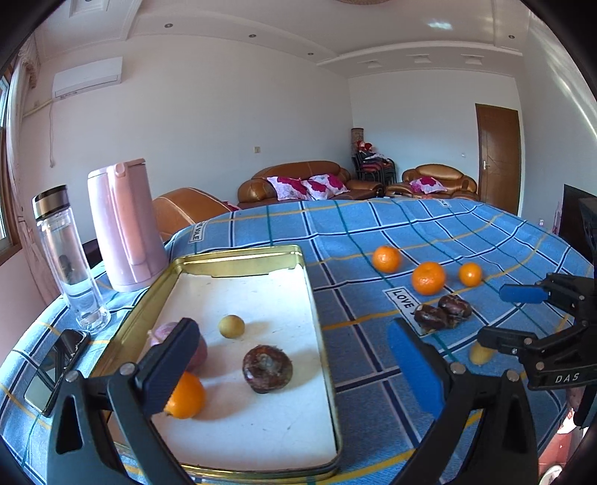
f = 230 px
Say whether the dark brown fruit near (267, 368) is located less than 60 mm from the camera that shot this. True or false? False.
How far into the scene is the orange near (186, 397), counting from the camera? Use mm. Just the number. 128
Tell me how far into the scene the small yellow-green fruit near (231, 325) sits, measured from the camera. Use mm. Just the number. 218
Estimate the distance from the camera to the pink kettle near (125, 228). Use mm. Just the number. 266
